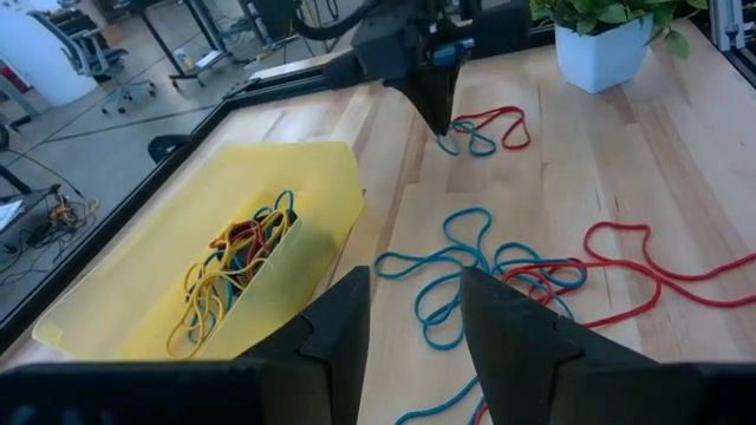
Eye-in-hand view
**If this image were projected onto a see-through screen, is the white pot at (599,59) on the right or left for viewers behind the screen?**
left

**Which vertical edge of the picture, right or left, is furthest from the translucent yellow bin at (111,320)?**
right

